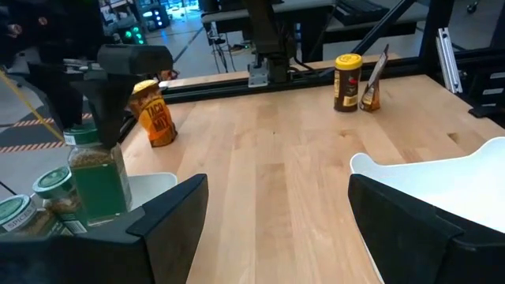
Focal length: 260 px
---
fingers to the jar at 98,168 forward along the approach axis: 13.1 centimeters
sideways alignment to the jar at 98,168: left: 16.5 centimeters
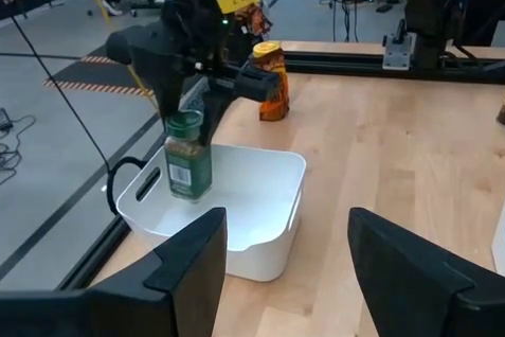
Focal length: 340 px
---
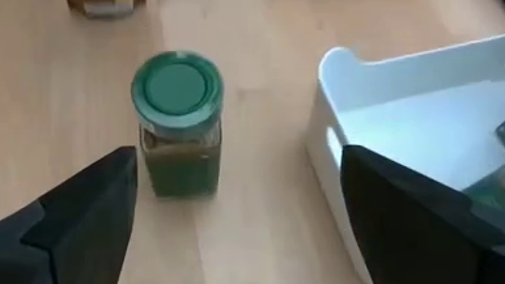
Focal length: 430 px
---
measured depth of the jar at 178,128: 19.6 centimeters
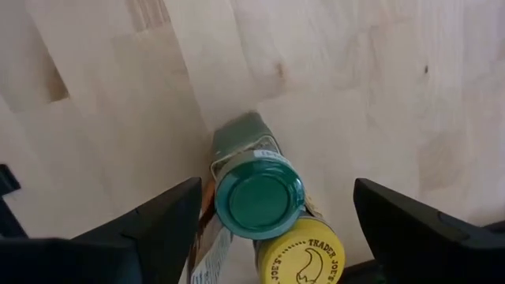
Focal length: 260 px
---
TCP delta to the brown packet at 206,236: left: 3.8 centimeters, down: 4.6 centimeters and forward: 2.3 centimeters
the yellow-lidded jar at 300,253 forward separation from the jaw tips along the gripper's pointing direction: 0.9 centimeters
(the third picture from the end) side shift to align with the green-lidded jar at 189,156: left: 8.9 centimeters
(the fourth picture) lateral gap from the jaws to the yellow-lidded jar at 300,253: right: 1.3 centimeters
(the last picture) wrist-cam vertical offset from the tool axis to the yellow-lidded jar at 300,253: down: 4.5 centimeters
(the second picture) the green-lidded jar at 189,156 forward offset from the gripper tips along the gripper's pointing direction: 27.7 centimeters
